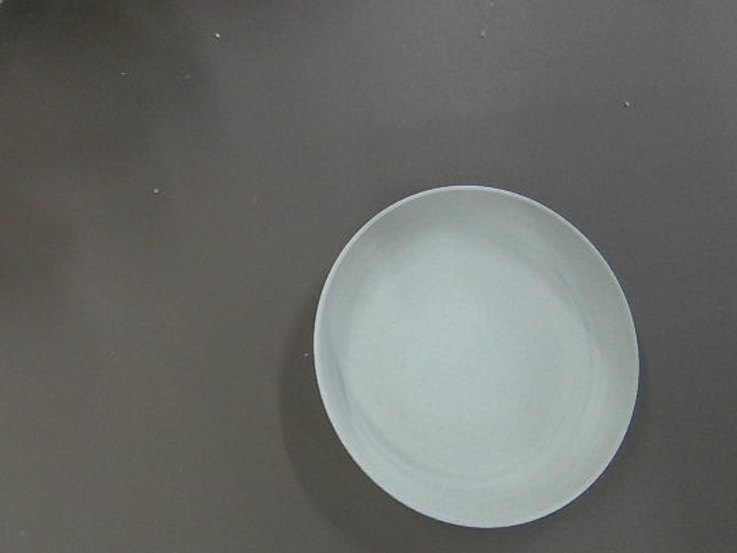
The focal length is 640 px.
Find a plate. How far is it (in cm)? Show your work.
Pixel: (476, 347)
Edges: (356, 235), (597, 476)
Apparent span = √((597 − 356)² + (476 − 235)²) = 341 px
Physical span ≈ 19.9 cm
Distance from the camera = focal length × physical span ÷ apparent span = 640 × 19.9 ÷ 341 = 37.3 cm
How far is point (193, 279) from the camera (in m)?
0.379
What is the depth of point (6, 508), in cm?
34.4
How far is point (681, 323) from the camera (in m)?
0.421
